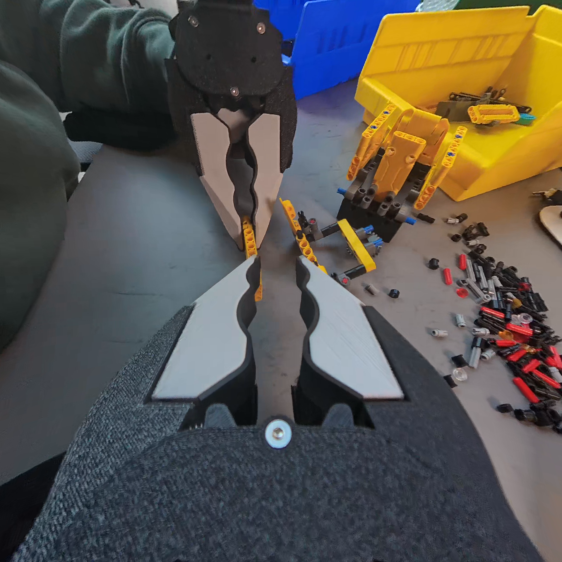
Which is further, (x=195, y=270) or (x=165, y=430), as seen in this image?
(x=195, y=270)

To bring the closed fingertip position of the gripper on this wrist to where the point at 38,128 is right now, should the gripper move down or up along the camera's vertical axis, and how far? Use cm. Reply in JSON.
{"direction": "up", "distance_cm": 11.4}

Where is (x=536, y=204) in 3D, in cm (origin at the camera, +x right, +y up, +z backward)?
(29.4, 8.8, -27.1)

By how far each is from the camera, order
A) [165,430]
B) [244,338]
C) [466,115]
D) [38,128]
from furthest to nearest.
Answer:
1. [466,115]
2. [38,128]
3. [244,338]
4. [165,430]

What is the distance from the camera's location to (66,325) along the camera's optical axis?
171 mm

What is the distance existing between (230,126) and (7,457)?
0.846 feet

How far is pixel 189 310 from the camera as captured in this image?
9.2cm

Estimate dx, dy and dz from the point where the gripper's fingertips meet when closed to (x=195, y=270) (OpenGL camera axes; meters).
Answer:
(-0.073, -0.006, -0.048)

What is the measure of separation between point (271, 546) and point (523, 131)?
1.785ft

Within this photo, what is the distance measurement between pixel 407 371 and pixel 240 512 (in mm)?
54

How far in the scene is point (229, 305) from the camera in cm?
9.4

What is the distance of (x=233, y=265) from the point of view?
0.676 ft

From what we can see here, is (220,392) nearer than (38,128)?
Yes

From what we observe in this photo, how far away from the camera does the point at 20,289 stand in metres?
0.163

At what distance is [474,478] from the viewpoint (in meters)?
0.048

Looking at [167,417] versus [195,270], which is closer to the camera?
[167,417]

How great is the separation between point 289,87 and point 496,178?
22.7 cm

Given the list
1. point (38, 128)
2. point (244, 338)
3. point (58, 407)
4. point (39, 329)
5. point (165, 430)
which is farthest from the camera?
point (38, 128)

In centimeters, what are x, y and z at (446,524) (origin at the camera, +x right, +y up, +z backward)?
(2.8, -4.1, -4.0)

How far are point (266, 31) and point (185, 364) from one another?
0.717ft

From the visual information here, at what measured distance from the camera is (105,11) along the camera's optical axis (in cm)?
21.8

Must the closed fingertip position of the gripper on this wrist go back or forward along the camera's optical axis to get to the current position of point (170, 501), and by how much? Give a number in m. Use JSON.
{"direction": "back", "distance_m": 0.111}

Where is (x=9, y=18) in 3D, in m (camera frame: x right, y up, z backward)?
(-0.255, 0.247, -0.222)

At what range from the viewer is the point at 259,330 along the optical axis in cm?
17.8

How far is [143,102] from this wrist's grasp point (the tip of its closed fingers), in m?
0.260

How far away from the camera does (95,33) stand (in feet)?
0.743

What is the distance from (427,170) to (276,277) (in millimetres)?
196
